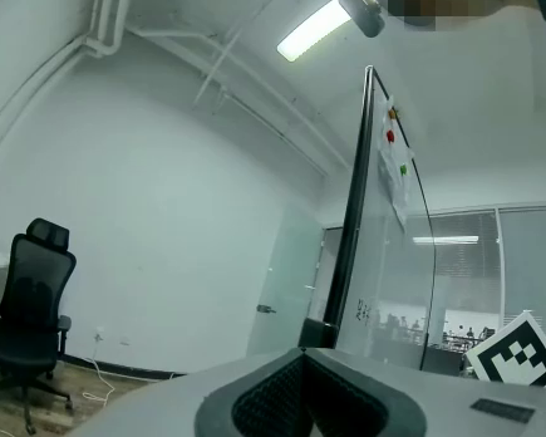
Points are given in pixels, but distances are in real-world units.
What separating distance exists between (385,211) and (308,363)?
28.8cm

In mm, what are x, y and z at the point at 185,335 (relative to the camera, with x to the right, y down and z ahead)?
(-934, 1133, 1636)

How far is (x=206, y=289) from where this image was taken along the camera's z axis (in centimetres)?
187.4

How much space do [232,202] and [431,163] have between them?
249.8cm

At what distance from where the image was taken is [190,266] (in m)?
1.859

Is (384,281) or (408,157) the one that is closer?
(384,281)

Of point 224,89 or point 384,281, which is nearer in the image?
point 384,281

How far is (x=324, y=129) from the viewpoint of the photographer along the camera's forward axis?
2.758 meters

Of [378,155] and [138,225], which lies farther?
[138,225]

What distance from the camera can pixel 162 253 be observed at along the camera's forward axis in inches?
69.31

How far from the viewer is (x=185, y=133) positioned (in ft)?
7.020

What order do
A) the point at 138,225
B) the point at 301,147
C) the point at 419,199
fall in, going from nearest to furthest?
the point at 419,199 → the point at 138,225 → the point at 301,147

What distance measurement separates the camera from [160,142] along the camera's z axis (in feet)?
6.448

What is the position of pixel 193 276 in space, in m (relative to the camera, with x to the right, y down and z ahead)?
(-0.825, 0.570, 1.851)

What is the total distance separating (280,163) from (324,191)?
0.920 metres

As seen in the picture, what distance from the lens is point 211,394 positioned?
0.163ft

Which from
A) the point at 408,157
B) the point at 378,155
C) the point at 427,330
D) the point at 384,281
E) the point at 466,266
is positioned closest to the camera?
the point at 384,281

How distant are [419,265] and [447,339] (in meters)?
1.338

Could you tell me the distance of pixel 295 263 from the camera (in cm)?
248.9

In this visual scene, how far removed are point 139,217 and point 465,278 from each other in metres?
3.095

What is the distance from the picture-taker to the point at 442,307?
3.776 ft

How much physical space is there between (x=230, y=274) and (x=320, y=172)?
2224 millimetres

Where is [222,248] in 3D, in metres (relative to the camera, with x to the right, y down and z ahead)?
(-0.557, 0.313, 2.076)
